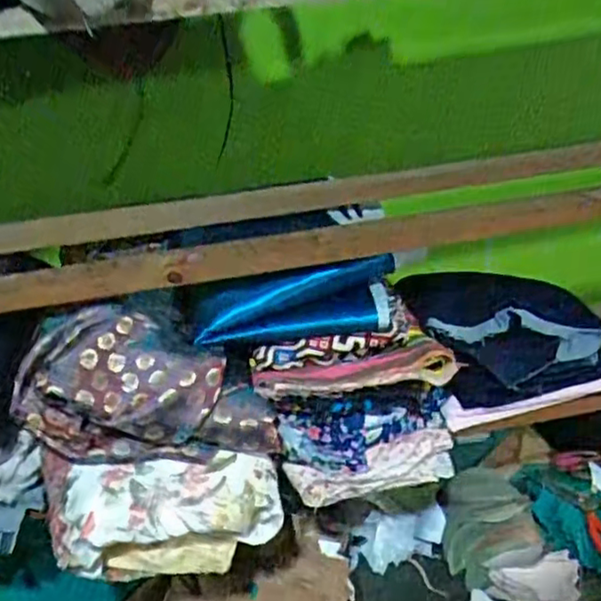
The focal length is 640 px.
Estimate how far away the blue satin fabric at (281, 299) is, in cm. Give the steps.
Edge pixels: (196, 322), (392, 254)
Physical span ≈ 20.0 cm
Span in pixels = √((392 - 196)² + (322 - 254)²) = 207 px
Depth = focal length · physical span / span in pixels = 640 · 20.0 / 207 = 61.8 cm
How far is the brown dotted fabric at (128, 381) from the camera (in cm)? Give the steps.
Edge pixels: (10, 414), (273, 414)
Physical span ≈ 23.8 cm
Span in pixels = 273 - 10 = 263 px
Depth = focal length · physical span / span in pixels = 640 · 23.8 / 263 = 57.9 cm
